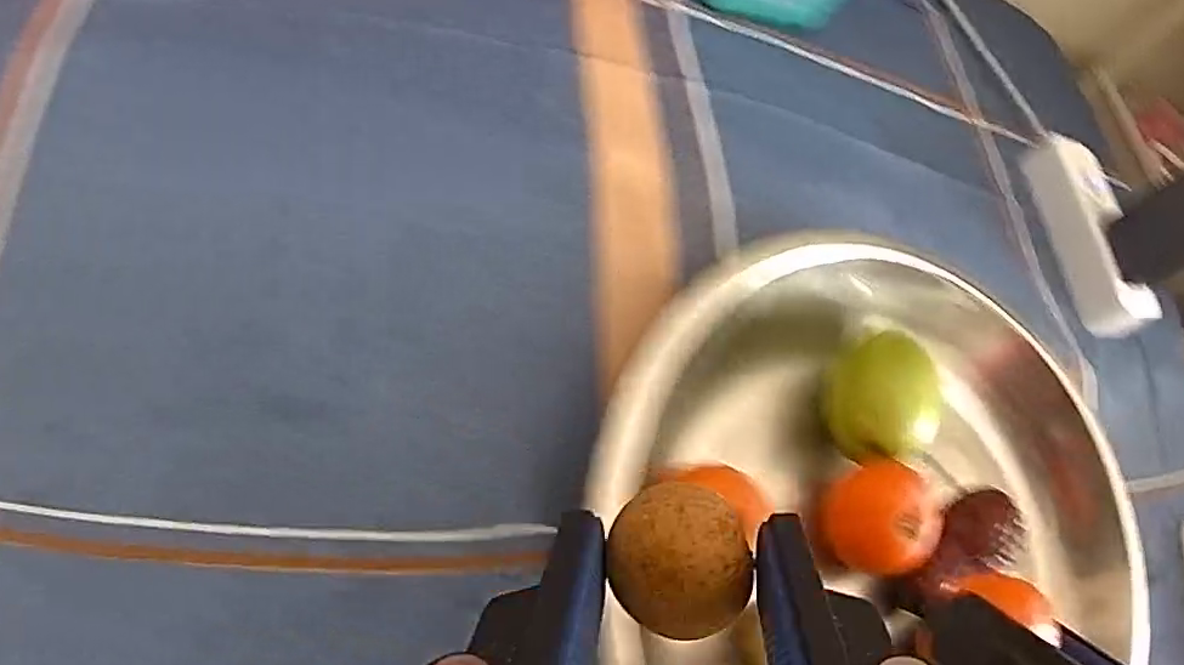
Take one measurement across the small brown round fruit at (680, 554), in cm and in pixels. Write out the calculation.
Physical size ≈ 2.7 cm
Opposite edges: (680, 479), (680, 641)
Apparent size = 641 − 479 = 162 px
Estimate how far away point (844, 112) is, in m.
0.32
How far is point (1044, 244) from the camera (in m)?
0.37
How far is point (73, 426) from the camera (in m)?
0.14
